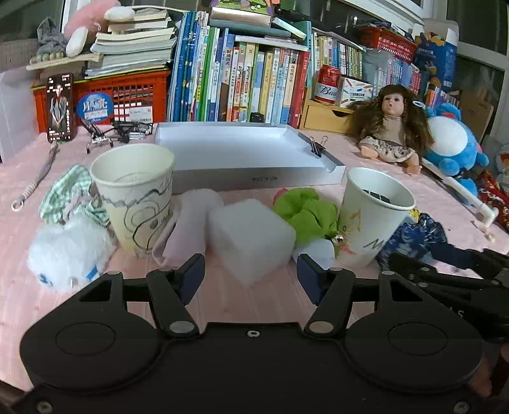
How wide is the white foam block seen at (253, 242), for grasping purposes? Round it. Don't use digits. Seven centimetres
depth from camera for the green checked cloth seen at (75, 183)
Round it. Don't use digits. Twenty centimetres
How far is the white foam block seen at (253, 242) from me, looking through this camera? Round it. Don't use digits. Nineteen centimetres
